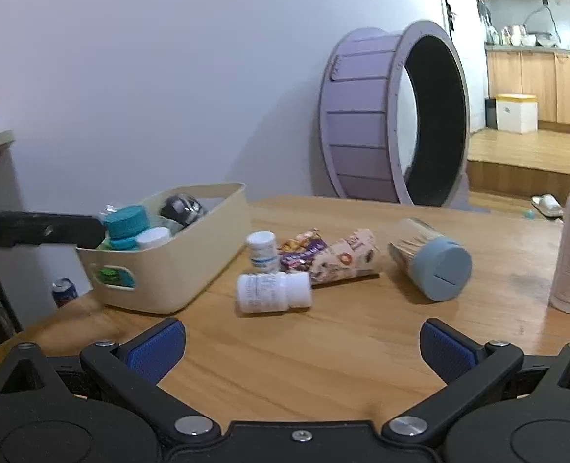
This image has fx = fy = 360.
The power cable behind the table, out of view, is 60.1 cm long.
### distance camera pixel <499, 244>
In camera coordinates, pixel <499, 244> has a depth of 13.4 in.

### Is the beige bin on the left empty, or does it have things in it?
The beige bin has several things in it.

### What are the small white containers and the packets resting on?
They are resting on a wooden table.

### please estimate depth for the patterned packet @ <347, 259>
The camera sees the patterned packet @ <347, 259> at a depth of 12.4 in.

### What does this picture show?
A gripper with blue pads faces a wooden table holding a bin, some small containers and packets, and a large purple ring-shaped object.

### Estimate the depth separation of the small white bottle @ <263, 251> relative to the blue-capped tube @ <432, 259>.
Along the depth axis, the small white bottle @ <263, 251> lies beyond the blue-capped tube @ <432, 259> by 2.7 in.

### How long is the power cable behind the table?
60.1 cm

